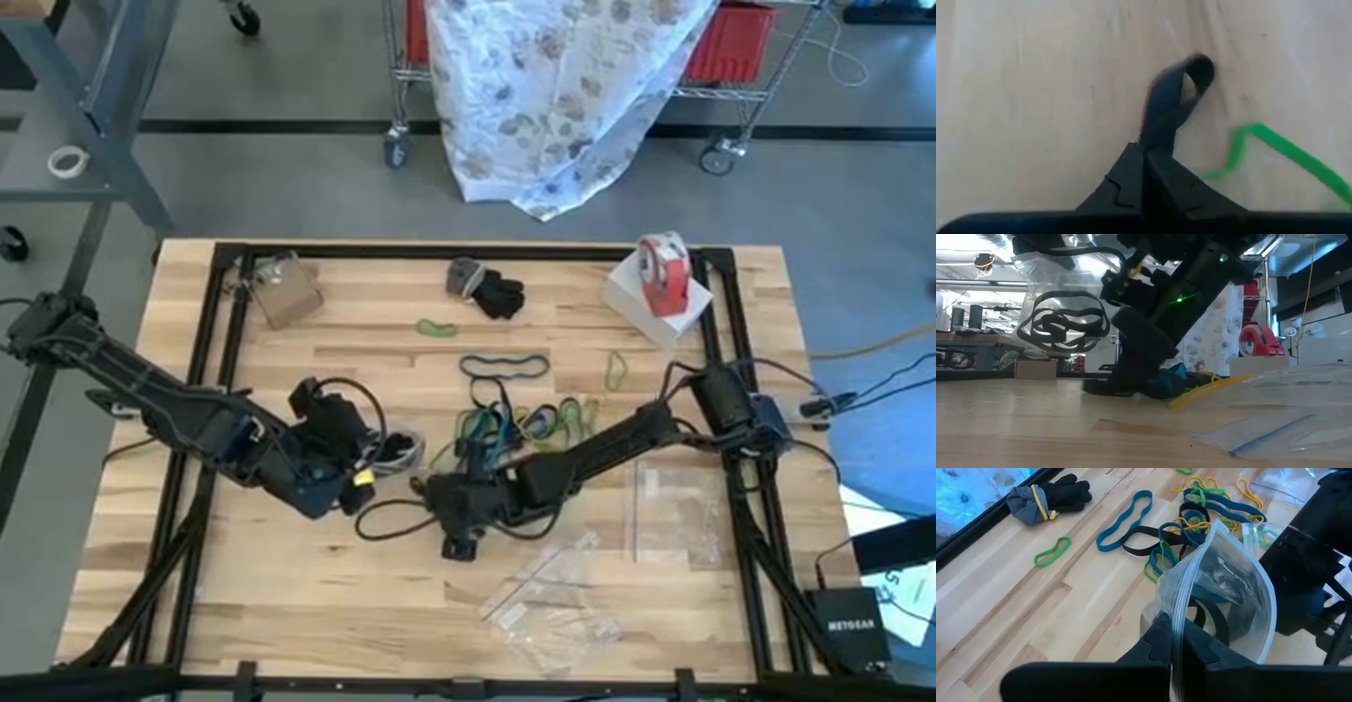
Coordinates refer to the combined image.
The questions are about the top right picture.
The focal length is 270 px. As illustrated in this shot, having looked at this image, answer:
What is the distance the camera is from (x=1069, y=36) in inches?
4.91

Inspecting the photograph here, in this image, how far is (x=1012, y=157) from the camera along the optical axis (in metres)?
0.10

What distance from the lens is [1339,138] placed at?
13.9 cm

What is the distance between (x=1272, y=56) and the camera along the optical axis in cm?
14.6

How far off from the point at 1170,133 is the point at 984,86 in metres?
0.08

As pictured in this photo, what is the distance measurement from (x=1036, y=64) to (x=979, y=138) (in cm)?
4.0

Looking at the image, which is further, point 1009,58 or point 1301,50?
point 1301,50

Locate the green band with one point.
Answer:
(1287, 151)

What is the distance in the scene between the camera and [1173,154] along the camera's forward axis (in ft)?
0.39

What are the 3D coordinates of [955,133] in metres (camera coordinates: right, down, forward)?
(-0.075, 0.006, 0.101)

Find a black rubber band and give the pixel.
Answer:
(1175, 99)

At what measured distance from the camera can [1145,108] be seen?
0.401 ft

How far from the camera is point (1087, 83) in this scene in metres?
0.12

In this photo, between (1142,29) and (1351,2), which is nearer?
(1142,29)

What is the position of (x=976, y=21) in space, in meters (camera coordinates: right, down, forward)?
(-0.077, -0.044, 0.117)

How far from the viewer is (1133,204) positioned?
62mm

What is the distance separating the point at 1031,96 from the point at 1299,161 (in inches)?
4.92

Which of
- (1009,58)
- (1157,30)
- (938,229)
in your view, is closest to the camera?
(938,229)

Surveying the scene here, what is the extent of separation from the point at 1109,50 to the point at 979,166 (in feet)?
0.25
